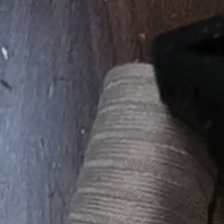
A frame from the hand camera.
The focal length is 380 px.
[request] how far away is the spot at (128,218) from the camera in this shot
I need it in mm. Leave out the unit.
[reply] 80
[request] How far back from the lens is the spot at (0,71) in mm? Leave out the unit.
[reply] 124
[request] Find the depth of the spot at (0,98). I need it in mm. Leave out the unit.
[reply] 122
[request] Report the depth value at the spot at (13,82). I need it in mm. Leave out the unit.
[reply] 123
[request] Tell me the distance between the spot at (127,11) and the spot at (0,71). I need it in mm. Leave out the unit.
[reply] 48
[request] distance from camera to the spot at (127,11) in mm? Leave out the unit.
[reply] 130
[request] Estimate how far from the lens the spot at (51,165) is. I need it in mm. Leave out the unit.
[reply] 117
